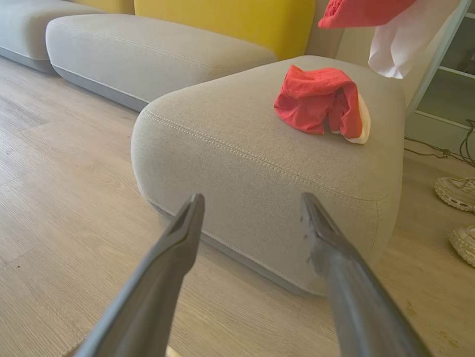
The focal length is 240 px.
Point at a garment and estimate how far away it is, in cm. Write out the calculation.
Position in the image: (318, 95)
Edge pixels: (280, 92), (367, 110)
Apparent size = √((367 − 280)² + (110 − 92)²) = 89 px
True size ≈ 15.6 cm
Depth = focal length × true size ÷ apparent size = 240 × 15.6 ÷ 89 = 42.1 cm
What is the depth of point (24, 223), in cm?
62.2
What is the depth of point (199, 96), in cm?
53.8
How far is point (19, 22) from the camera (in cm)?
123.8
